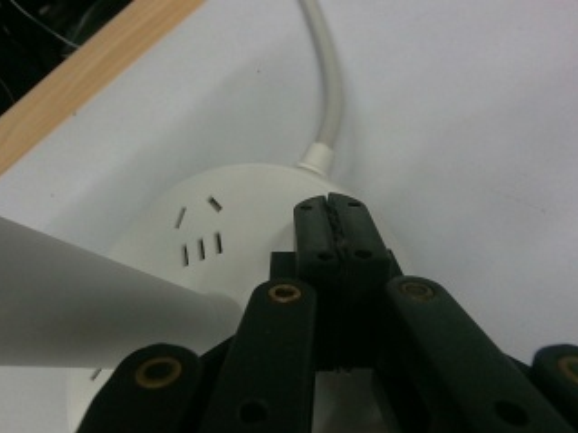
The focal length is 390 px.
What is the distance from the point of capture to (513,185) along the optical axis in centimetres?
12.6

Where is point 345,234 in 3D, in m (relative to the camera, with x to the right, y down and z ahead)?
(0.012, 0.004, 0.084)

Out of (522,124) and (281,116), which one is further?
(281,116)

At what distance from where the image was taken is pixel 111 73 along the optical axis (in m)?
0.262

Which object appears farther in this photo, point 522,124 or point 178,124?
point 178,124

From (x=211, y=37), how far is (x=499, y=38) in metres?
0.141

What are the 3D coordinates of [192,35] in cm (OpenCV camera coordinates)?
(-5.3, -10.1, 21.9)

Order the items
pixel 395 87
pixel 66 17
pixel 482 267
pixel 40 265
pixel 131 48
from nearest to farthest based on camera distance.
pixel 40 265 < pixel 482 267 < pixel 395 87 < pixel 131 48 < pixel 66 17

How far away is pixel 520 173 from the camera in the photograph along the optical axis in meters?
0.127

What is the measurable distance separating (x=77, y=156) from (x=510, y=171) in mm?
215

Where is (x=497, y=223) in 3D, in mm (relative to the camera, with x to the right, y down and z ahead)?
(66, 2, 124)

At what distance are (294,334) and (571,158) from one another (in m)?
0.114

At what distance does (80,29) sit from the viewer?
1.432 meters

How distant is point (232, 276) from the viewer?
118mm

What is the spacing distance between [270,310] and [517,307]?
86mm

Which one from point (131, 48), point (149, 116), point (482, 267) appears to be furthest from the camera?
point (131, 48)

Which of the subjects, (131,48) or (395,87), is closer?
(395,87)

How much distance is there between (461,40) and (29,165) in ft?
0.798

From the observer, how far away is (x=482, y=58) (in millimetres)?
146

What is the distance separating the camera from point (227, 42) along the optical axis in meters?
0.205

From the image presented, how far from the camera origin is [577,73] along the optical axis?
5.14 inches

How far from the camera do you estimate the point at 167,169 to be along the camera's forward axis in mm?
190

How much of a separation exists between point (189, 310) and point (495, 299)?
89 millimetres
